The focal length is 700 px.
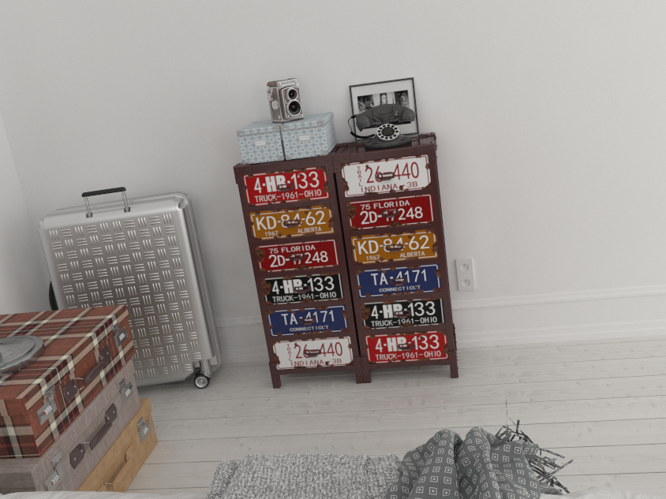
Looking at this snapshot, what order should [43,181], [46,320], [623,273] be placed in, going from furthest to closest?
[43,181] > [623,273] > [46,320]

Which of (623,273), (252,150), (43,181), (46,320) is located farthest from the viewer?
(43,181)

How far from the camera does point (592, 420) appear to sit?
2.36 meters

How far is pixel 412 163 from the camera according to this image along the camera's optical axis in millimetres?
2527

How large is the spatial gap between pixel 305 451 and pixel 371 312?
60cm

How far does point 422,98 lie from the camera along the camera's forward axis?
273 centimetres

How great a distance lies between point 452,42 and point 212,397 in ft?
5.60

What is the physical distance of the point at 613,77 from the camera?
2.61 m

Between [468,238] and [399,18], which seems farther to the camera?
[468,238]

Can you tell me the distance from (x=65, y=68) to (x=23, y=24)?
0.78 ft

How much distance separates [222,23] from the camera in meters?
2.75

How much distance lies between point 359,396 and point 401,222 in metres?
0.70

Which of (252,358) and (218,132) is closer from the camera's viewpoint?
(218,132)

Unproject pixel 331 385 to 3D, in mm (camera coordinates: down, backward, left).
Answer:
(552, -2843, 5)

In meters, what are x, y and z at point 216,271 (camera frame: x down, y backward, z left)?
(0.10, -3.08, 0.51)

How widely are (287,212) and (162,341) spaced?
2.60 feet

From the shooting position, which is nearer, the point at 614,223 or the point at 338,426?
the point at 338,426

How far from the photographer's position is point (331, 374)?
2944mm

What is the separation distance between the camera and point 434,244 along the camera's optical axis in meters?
2.61

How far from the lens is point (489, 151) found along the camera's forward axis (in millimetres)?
2755

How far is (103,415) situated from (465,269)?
1.51 m

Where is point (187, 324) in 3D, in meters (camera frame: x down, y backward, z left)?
(0.31, -2.89, 0.60)

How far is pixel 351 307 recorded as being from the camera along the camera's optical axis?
8.98ft
